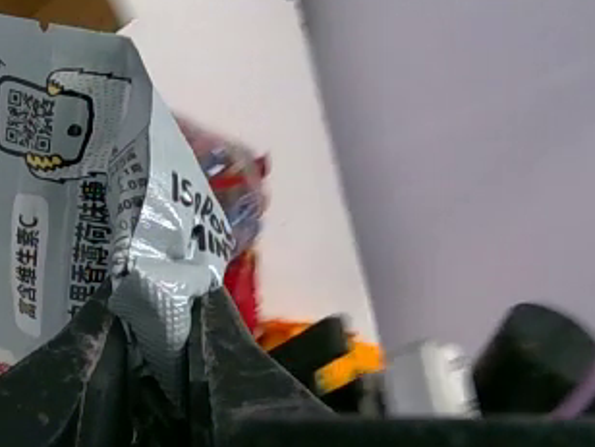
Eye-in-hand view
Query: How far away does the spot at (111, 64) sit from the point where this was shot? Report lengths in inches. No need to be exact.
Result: approx. 6 in
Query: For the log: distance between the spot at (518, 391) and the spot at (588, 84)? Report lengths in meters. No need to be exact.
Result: approx. 0.50 m
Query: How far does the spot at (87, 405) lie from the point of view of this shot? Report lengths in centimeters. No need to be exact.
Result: approx. 8 cm
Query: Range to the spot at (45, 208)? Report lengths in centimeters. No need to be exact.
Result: approx. 16 cm
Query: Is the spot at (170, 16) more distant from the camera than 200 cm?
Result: no
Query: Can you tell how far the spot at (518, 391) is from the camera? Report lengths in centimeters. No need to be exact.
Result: approx. 42 cm
